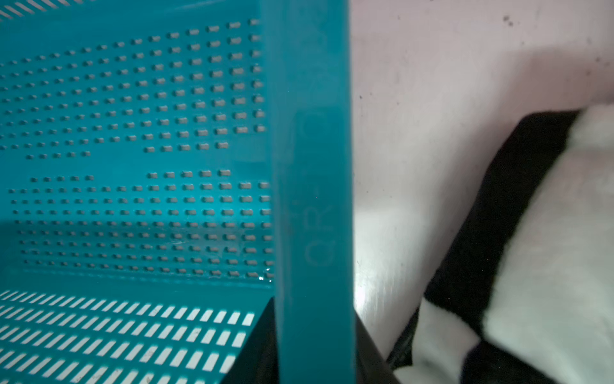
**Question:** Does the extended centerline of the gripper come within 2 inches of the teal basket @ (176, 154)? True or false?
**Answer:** false

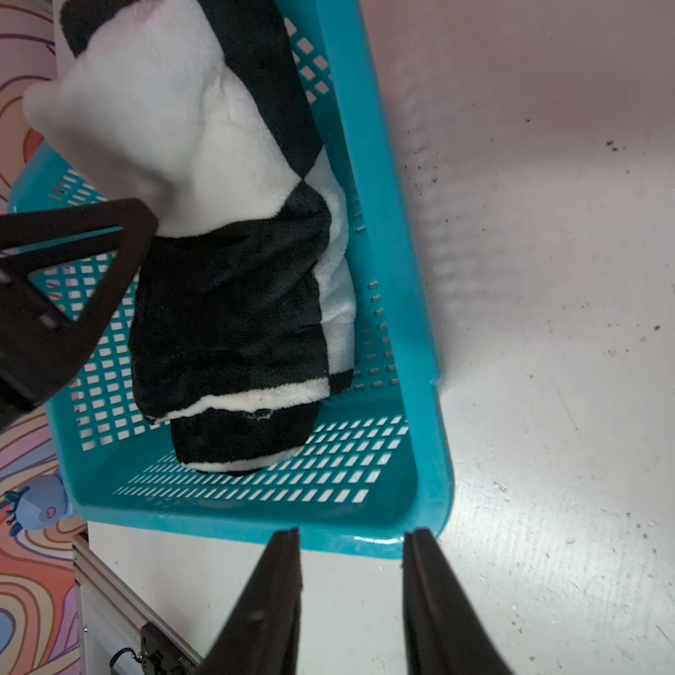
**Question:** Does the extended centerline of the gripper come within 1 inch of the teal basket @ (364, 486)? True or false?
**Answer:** false

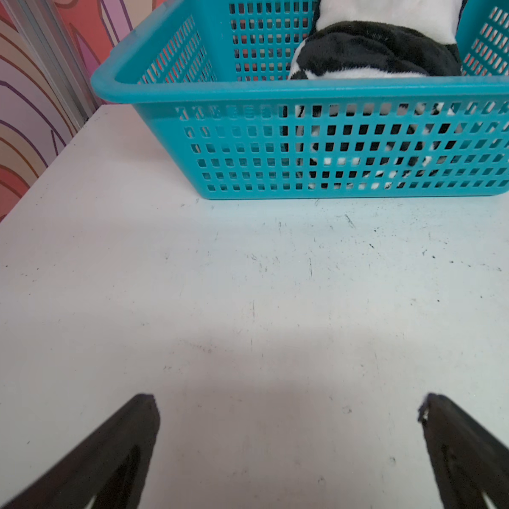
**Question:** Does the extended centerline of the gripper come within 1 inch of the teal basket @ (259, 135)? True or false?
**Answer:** false

